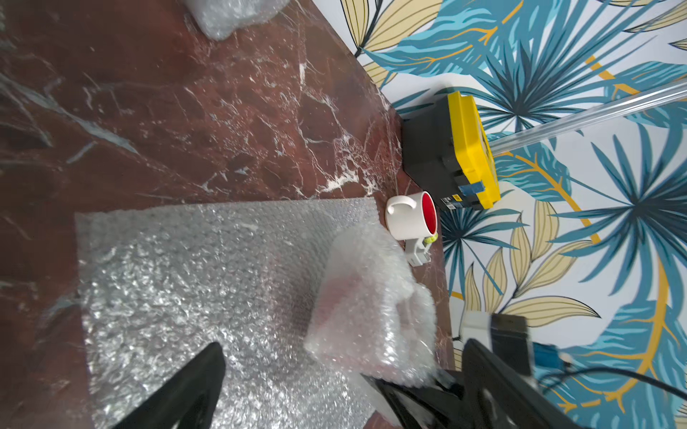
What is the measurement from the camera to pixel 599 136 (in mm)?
666

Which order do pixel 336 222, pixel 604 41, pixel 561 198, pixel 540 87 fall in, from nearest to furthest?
pixel 336 222 → pixel 604 41 → pixel 540 87 → pixel 561 198

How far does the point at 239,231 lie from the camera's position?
0.24 meters

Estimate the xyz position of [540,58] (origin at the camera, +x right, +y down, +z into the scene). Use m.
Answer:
(0.449, -0.330, 0.544)

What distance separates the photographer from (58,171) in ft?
0.50

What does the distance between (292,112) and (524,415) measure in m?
0.35

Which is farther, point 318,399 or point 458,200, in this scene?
point 458,200

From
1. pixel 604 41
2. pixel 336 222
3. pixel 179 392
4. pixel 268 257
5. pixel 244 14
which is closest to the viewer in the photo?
pixel 179 392

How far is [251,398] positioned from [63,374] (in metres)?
0.14

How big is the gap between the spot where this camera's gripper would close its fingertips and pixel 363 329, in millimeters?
122

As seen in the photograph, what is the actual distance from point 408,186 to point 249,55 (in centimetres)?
46.4

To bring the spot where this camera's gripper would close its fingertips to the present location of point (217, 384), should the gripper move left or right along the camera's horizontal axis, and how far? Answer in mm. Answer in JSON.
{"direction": "left", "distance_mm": 47}

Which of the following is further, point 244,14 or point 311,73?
point 311,73

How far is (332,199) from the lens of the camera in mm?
372

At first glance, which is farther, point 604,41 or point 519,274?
point 519,274

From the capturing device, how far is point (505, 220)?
2.473ft

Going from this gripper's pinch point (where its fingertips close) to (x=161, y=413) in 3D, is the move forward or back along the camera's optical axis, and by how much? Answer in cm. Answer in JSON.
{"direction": "back", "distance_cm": 3.2}

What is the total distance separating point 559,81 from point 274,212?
29.90 inches

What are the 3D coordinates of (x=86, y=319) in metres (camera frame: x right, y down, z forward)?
(-0.162, 0.063, 0.151)

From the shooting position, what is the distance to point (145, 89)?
7.84 inches

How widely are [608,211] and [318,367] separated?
80.7 cm

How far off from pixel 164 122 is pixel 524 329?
0.33m

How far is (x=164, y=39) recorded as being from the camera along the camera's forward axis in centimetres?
21.7

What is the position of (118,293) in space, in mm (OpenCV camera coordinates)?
(-154, 52, 164)

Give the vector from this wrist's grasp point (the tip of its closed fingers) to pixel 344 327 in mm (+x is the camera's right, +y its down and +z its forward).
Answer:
(2, 46, 122)

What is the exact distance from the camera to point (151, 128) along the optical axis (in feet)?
0.65

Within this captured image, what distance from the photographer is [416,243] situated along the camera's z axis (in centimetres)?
54.3
